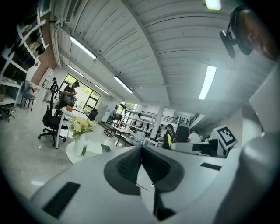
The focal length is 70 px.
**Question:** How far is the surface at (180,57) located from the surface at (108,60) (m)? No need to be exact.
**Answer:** It's about 2.4m.

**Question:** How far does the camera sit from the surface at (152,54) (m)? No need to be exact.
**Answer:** Looks like 1.3m.

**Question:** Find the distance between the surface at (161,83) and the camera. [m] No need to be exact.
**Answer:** The surface at (161,83) sits about 2.1m away.

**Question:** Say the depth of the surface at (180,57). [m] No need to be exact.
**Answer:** Somewhere near 1.2m.

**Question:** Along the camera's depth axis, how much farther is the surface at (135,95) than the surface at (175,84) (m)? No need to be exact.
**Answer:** 1.7m more distance.

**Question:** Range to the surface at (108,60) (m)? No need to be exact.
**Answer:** Roughly 2.0m.

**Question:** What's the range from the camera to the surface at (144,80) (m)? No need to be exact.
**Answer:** Estimated at 2.6m.

